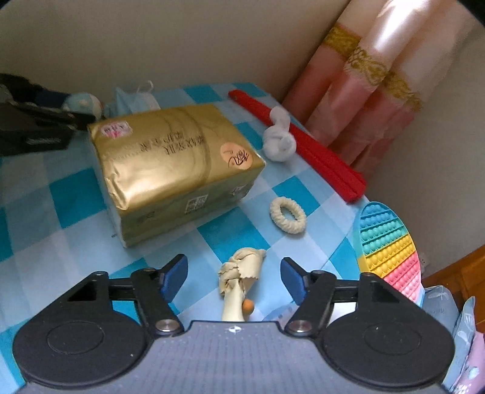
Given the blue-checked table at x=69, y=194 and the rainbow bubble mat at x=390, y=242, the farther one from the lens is the rainbow bubble mat.
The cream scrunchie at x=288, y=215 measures 5 centimetres across.
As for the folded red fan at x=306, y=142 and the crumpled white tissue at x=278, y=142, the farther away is the folded red fan.
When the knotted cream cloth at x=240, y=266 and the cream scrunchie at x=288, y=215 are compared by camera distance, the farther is the cream scrunchie.
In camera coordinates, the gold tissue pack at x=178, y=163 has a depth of 16 centimetres.
